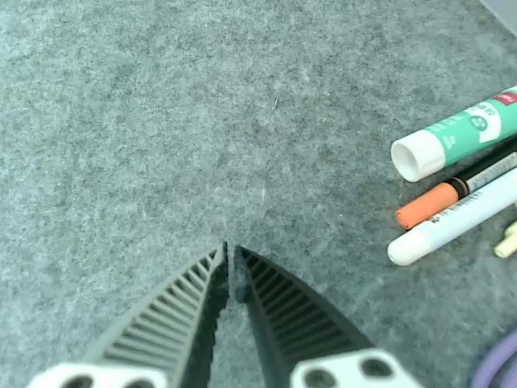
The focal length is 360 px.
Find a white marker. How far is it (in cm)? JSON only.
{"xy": [452, 229], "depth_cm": 14.8}
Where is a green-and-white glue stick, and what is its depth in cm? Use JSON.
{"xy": [460, 133], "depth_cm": 15.3}
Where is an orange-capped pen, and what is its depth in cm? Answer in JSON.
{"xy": [452, 191], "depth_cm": 15.4}
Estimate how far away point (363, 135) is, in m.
0.171
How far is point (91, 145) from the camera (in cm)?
16.9
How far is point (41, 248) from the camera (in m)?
0.155
